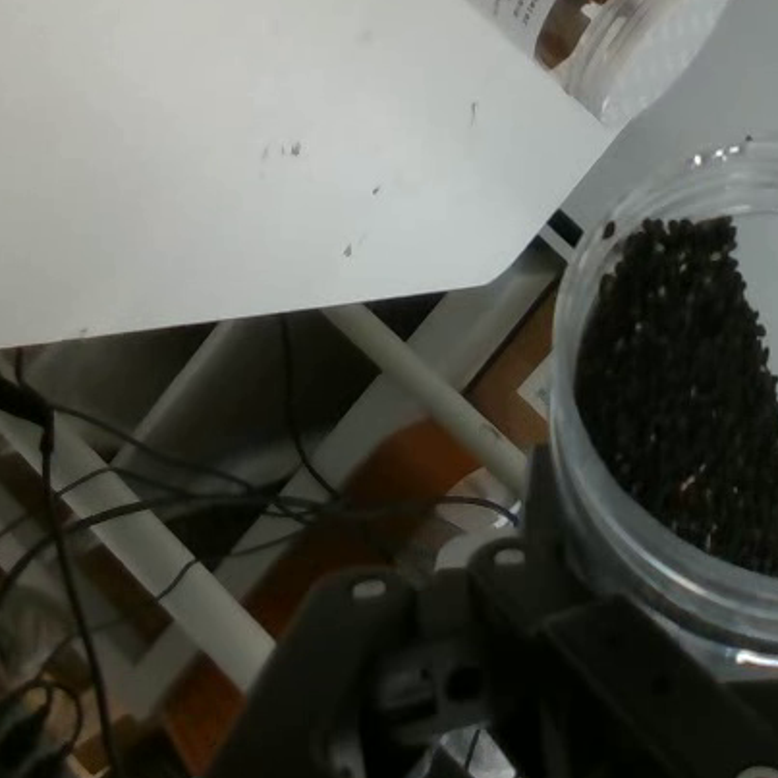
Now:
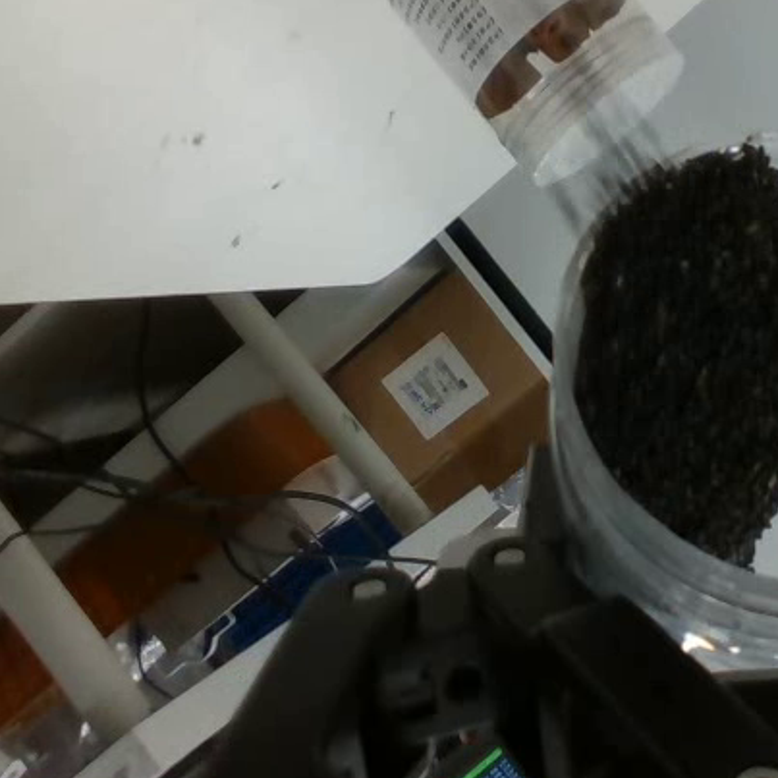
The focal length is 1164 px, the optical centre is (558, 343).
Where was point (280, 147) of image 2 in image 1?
[372, 150]
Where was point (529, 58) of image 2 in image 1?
[582, 10]
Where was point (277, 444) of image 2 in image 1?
[425, 464]
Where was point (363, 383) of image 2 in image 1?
[500, 394]
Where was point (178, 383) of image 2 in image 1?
[327, 419]
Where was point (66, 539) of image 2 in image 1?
[244, 579]
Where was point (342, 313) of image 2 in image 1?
[469, 328]
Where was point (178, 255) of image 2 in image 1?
[295, 269]
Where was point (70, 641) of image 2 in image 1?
[254, 659]
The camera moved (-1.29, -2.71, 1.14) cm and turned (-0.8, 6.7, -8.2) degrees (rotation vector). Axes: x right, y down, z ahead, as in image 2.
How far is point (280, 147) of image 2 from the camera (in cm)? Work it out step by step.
In image 1: (372, 150)
Lens distortion: small
With the camera's turn undone = (372, 150) rotated by (0.8, -6.7, 8.2) degrees = (261, 93)
Disparity in y = 93 - 147 = -54 px
Pixels from centre = 93 - 343 = -250 px
Depth = (focal length * move down - pixels from centre * move ahead) / disparity = (1164 * (-2.71) - (-250) * 1.14) / (-54) = (-3154.44 - (-285)) / (-54) = -2869.44 / (-54) = 53.1 cm
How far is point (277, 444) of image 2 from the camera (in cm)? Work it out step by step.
In image 1: (425, 464)
Lens distortion: small
With the camera's turn undone = (425, 464) rotated by (0.8, -6.7, 8.2) degrees = (270, 420)
Disparity in y = 420 - 444 = -24 px
Pixels from centre = 420 - 343 = 77 px
Depth = (focal length * move down - pixels from centre * move ahead) / disparity = (1164 * (-2.71) - 77 * 1.14) / (-24) = (-3154.44 - 87.78) / (-24) = -3242.22 / (-24) = 135.1 cm
